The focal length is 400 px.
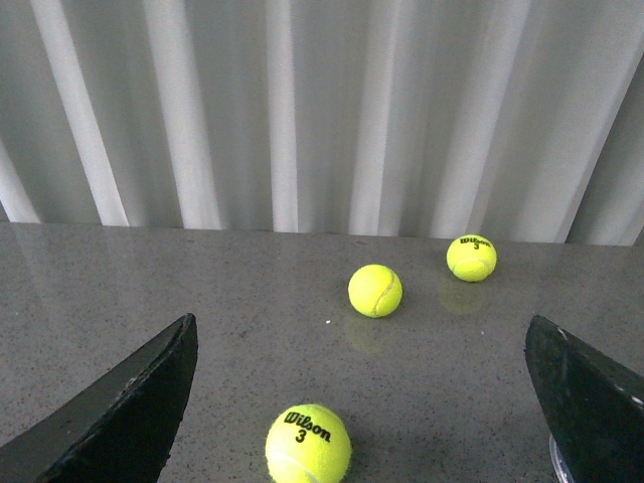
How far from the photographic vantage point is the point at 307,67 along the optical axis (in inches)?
22.05

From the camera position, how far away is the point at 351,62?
22.28 inches

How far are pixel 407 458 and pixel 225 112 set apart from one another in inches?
20.49

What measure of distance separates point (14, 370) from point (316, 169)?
467 millimetres

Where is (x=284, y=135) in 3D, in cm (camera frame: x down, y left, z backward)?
(-17.0, 5.6, -60.7)

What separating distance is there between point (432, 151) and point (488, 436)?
42.1cm

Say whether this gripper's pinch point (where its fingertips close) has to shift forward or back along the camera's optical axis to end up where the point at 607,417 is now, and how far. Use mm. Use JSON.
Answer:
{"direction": "back", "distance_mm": 26}

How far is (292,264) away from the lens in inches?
24.35

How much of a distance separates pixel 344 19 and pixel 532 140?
339 mm

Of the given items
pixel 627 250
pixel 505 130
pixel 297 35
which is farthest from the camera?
pixel 627 250

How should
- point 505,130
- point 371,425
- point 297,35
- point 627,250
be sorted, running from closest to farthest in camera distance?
point 371,425 < point 297,35 < point 505,130 < point 627,250

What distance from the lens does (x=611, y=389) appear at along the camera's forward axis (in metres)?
0.074

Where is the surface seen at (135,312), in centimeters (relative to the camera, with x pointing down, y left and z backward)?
(8.3, 23.7, -51.0)

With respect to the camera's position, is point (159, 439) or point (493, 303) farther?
point (493, 303)

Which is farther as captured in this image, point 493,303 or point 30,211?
point 30,211

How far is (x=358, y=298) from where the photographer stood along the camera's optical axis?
0.498 m

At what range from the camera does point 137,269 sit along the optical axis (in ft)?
1.947

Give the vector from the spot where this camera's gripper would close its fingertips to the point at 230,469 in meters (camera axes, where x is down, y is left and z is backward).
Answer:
(0.169, 0.087, -0.241)

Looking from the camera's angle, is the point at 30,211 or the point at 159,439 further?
the point at 30,211

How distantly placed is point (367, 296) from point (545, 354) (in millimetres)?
400

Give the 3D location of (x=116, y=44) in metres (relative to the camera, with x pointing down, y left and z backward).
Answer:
(-0.290, 0.294, -0.569)

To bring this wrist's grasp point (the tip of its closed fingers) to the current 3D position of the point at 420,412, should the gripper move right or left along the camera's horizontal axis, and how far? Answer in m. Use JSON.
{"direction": "right", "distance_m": 0.089}

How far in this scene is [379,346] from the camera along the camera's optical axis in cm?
47.3

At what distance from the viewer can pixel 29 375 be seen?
1.376 feet

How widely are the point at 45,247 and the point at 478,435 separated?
669 millimetres

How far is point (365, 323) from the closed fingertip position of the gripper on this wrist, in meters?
0.415

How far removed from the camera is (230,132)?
2.068 feet
